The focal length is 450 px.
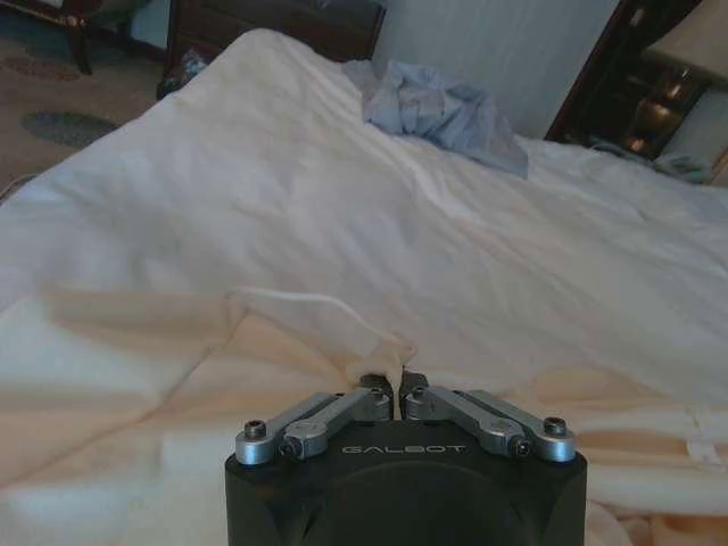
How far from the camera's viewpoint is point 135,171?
1.361ft

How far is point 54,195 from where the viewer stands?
345 millimetres

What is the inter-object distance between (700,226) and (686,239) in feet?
0.258

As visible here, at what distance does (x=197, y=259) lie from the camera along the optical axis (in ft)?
1.136

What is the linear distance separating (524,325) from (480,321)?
0.181 feet

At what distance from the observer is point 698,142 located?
7.329 ft

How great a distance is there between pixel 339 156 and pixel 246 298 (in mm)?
362

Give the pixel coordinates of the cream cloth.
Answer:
(381, 362)

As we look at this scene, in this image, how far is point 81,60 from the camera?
7.653 ft

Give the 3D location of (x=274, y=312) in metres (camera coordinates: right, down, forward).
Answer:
(-0.069, 0.024, 0.327)

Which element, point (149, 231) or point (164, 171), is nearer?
point (149, 231)

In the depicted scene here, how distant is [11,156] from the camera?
1499 mm

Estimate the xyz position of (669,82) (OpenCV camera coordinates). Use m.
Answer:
(1.457, -0.962, 2.177)

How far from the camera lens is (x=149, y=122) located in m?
0.512

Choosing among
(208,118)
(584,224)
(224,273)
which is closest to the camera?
(224,273)

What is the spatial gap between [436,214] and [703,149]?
230.4 cm

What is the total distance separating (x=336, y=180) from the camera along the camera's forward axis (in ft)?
1.792

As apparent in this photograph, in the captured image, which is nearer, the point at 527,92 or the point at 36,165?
the point at 36,165
